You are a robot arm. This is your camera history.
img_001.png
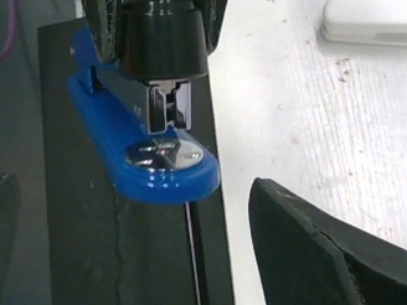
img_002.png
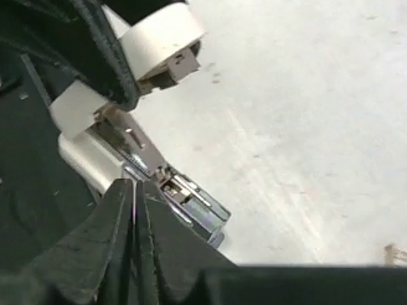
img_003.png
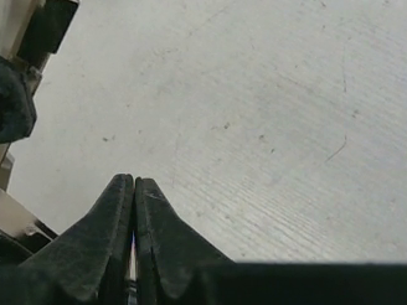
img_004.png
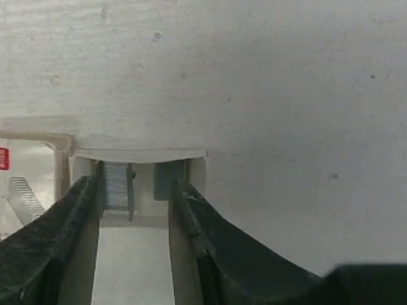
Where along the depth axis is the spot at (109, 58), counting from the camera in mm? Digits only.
185
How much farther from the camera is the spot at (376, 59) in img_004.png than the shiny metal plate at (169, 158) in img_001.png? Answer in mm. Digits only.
32
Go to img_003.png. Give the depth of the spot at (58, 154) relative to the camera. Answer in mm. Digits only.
341
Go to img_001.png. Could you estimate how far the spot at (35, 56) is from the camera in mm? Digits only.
486
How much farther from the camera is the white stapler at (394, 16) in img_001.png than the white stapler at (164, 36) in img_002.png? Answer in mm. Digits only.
235
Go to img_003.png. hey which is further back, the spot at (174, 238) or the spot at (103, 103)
spot at (103, 103)
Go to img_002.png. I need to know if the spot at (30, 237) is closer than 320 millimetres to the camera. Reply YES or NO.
NO
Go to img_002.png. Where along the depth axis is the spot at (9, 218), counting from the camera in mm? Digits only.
435
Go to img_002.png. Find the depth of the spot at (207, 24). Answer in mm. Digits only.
478
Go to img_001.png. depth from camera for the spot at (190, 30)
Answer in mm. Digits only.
149
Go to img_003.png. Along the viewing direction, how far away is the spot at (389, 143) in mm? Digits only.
294
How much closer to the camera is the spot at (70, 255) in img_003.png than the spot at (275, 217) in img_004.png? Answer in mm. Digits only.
121
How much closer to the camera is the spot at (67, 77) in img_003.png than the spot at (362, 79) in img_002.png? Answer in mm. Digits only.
82
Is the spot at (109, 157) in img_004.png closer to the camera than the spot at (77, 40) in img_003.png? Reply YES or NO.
YES
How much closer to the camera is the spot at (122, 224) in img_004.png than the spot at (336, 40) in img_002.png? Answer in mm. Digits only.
258
